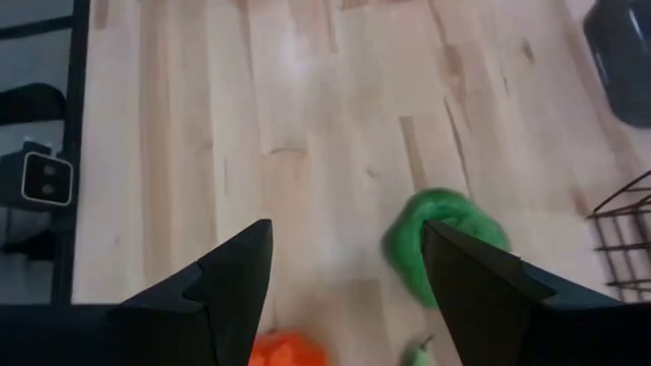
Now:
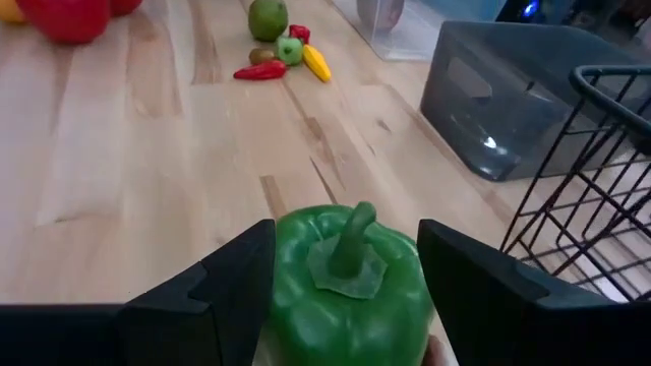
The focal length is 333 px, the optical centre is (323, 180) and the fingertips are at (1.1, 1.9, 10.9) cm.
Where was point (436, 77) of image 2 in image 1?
out of view
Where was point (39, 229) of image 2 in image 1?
[264, 158]
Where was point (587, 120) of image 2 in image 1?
out of view
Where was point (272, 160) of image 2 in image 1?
[411, 100]
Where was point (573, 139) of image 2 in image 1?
out of view
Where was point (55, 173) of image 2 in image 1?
[262, 114]
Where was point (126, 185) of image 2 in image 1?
[306, 125]
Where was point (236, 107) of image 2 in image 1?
[382, 35]
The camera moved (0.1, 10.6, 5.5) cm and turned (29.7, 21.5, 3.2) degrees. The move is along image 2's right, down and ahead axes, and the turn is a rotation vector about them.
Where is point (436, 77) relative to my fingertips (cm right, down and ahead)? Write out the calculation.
In image 1: out of view, so can't triangulate
Depth ≈ 30.7 cm
Right of the camera = (x - centre x) * depth / focal length = (436 - 323) * 30.7 / 333 = 10.4 cm
Down from the camera = (y - centre y) * depth / focal length = (77 - 180) * 30.7 / 333 = -9.5 cm
Offset = (right, down, depth) - fingertips = (10.4, -9.5, 30.7) - (1.1, 1.9, 10.9) = (9.3, -11.4, 19.8) cm
If I closed now, would that point be between the fingertips? no
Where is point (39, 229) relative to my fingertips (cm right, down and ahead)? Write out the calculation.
In image 1: (264, 158)
Lens distortion: small
Corrected for the turn = (264, 158) rotated by (-29.7, -21.5, -3.2) degrees = (102, 366)
Disparity in y = 366 - 229 = 137 px
Pixels from centre = 366 - 180 = 186 px
Depth = (focal length * move down - pixels from centre * move ahead) / disparity = (333 * 10.6 - 186 * 5.5) / 137 = (3529.8 - 1023) / 137 = 2506.8 / 137 = 18.3 cm
Right of the camera ≈ -15.9 cm
Down from the camera ≈ 2.7 cm
Offset = (right, down, depth) - fingertips = (-15.9, 2.7, 18.3) - (1.1, 1.9, 10.9) = (-17.0, 0.8, 7.4) cm
If I closed now, would that point be between the fingertips? no
